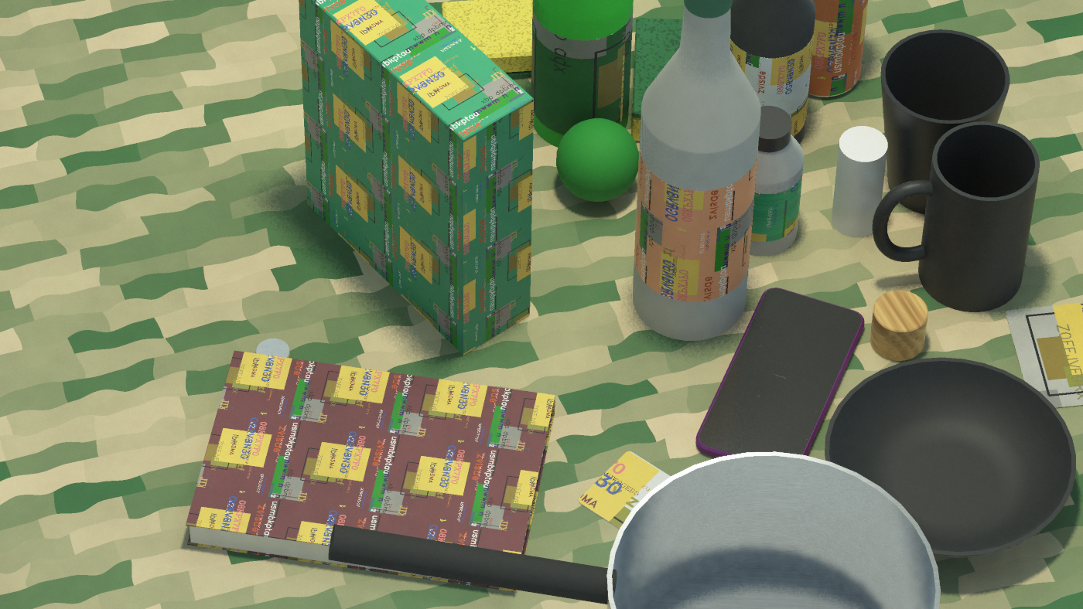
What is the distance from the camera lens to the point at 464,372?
2762 mm

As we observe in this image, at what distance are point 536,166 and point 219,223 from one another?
8.73 inches

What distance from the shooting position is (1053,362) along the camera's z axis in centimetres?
277.4

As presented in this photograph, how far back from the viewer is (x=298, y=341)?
109.34 inches

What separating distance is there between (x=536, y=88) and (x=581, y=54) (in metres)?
0.065

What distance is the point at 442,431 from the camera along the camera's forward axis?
2703mm

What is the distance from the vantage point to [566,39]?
280.7 centimetres

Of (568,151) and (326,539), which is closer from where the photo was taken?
(326,539)

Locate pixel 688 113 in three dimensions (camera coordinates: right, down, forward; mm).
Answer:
(92, -120, 2630)

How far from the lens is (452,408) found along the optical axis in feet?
8.909

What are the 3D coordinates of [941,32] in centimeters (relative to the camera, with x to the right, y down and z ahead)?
(26.9, -18.3, 282.1)

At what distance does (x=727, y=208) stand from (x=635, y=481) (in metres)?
0.186

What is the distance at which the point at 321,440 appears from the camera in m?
2.697

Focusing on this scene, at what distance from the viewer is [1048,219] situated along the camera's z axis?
285.6cm

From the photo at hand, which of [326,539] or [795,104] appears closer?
[326,539]

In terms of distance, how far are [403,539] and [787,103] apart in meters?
0.510
